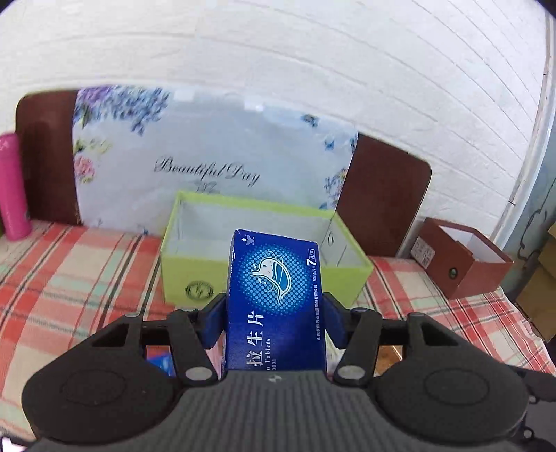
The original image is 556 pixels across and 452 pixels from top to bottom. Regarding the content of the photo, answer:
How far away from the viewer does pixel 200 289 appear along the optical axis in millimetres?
307

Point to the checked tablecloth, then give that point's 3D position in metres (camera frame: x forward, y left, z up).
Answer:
[80, 275], at (0.302, 0.289, -0.059)

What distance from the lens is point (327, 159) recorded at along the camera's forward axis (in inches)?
16.79

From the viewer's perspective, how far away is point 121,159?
0.35 meters

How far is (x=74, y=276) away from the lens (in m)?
0.29

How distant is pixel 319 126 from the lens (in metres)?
0.39

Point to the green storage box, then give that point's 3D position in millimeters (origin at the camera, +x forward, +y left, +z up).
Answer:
(199, 272), at (291, 87, -43)

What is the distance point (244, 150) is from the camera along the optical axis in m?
0.39

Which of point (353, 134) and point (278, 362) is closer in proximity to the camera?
point (278, 362)

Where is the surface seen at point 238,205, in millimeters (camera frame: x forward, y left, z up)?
(425, 60, 50)

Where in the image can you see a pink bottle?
(12, 188)

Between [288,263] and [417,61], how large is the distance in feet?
1.64

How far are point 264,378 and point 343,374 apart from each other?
0.02 metres

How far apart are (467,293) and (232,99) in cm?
63.7

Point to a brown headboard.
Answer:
(382, 195)

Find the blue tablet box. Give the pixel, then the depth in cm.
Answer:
[276, 299], 13.0 cm

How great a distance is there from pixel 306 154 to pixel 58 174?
0.45 meters

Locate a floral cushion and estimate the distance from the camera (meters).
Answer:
(209, 163), 0.394 meters

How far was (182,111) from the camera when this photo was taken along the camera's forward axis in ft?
1.12

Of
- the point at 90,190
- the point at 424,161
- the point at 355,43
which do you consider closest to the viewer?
the point at 355,43

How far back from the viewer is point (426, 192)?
53.5 cm

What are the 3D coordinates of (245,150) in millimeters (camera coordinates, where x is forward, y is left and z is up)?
(394, 47, 134)

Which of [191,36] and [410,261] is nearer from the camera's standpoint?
[191,36]
